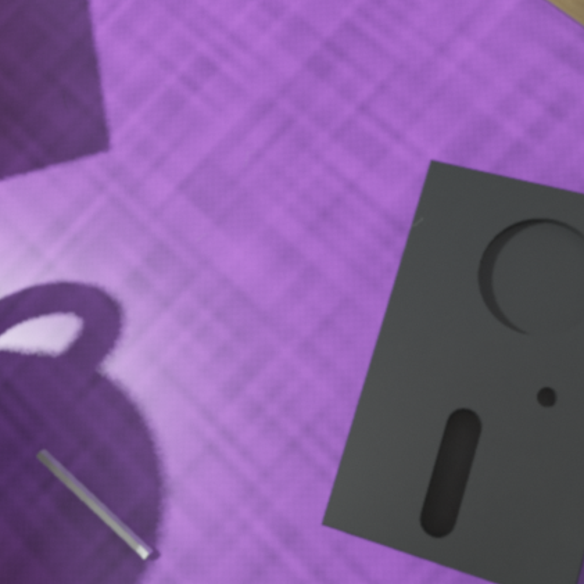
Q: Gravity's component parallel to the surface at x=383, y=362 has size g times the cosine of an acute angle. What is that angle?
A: Around 90°
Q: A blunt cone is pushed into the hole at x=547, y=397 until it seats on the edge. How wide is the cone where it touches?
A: Around 5 millimetres
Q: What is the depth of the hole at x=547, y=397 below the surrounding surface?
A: Around 6 millimetres
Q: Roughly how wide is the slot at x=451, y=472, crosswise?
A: Around 9 millimetres
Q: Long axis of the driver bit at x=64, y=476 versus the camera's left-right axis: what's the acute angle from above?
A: Around 40°
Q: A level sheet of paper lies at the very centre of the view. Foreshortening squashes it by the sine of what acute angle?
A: Around 72°
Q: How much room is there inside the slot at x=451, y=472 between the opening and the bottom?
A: Around 15 millimetres
